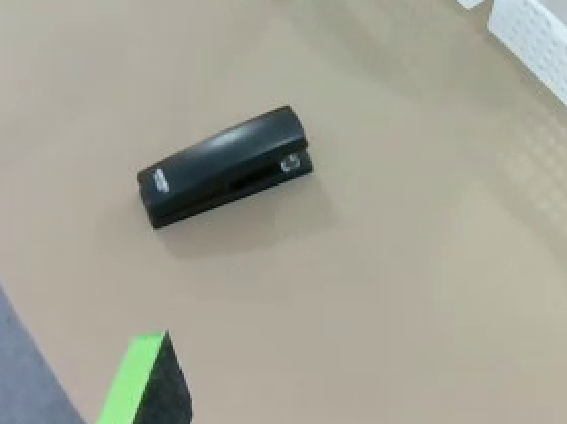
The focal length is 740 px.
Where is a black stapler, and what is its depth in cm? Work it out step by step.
Location: (258, 153)
Opposite edges: (141, 197), (305, 136)
Size in pixels = sqrt((305 - 141)^2 + (197 - 136)^2) = 175 px
Real size ≈ 11.5 cm
Distance = focal length * real size / size in pixels = 740 * 11.5 / 175 = 48.6 cm
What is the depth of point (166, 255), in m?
0.48
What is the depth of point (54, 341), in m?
0.45
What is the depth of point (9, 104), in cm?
53.1
